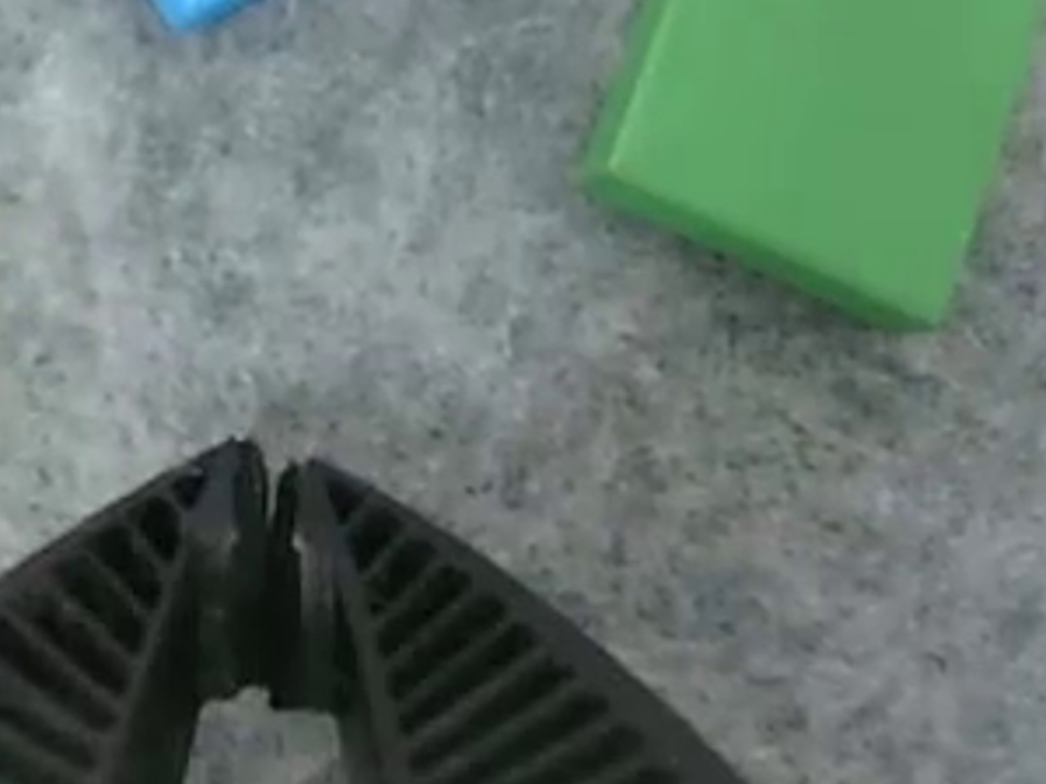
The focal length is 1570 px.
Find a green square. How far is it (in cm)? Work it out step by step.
Pixel: (820, 85)
Endpoints: (645, 3), (996, 159)
Apparent size = sqrt((996 - 645)^2 + (159 - 3)^2) = 384 px
Physical size: about 3.6 cm
Depth = focal length * physical size / apparent size = 1570 * 3.6 / 384 = 14.7 cm
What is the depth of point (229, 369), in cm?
14.1
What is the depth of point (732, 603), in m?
0.147
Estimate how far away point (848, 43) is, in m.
0.145
